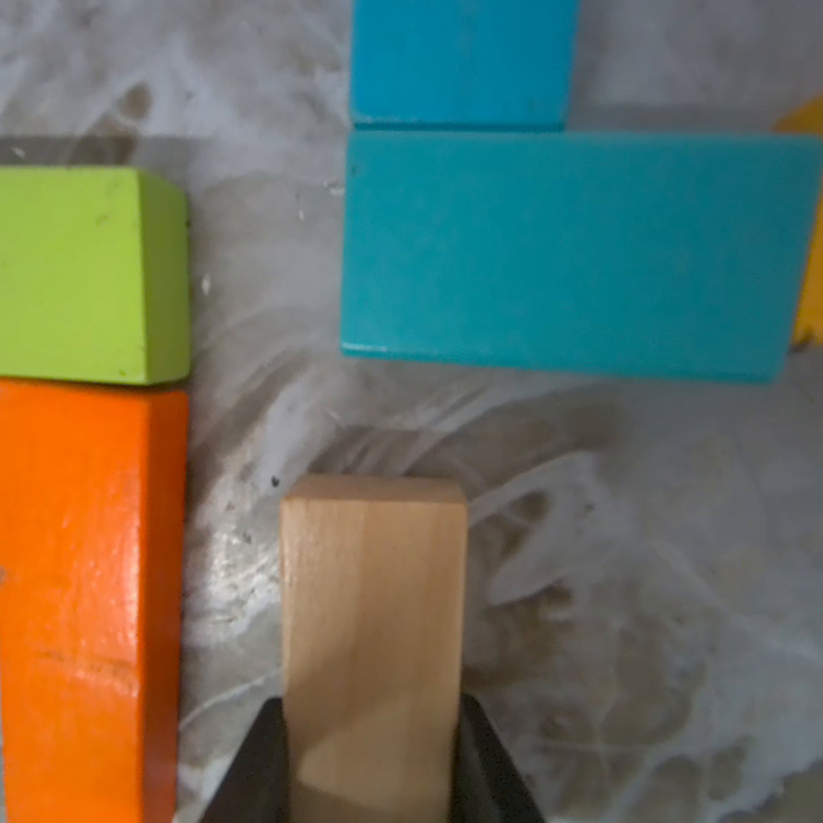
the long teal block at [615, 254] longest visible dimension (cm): 6
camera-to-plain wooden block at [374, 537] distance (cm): 8
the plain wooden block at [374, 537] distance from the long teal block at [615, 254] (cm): 5
